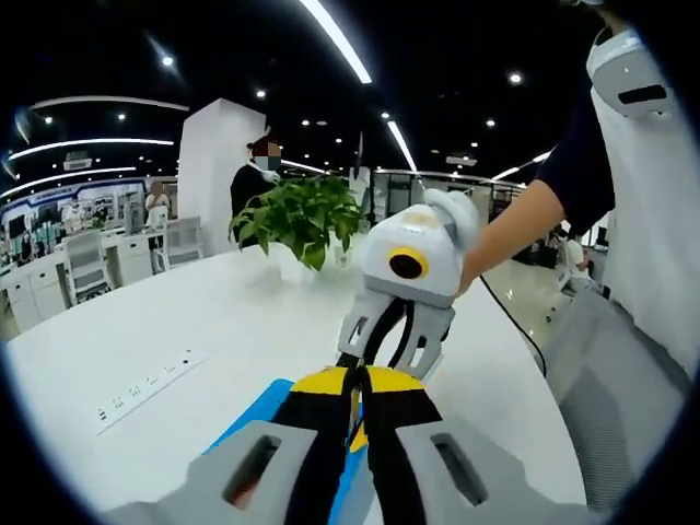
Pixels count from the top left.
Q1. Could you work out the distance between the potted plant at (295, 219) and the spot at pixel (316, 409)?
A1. 56.4 cm

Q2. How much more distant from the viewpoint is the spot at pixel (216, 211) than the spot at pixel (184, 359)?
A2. 226.6 cm

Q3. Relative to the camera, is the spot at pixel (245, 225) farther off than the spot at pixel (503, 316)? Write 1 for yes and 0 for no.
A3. 1

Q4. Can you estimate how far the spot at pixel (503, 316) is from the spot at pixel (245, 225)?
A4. 71.0 cm

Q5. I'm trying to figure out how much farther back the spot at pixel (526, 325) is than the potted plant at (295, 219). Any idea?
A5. 140.9 cm

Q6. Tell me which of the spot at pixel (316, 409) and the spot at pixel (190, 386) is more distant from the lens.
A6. The spot at pixel (190, 386)

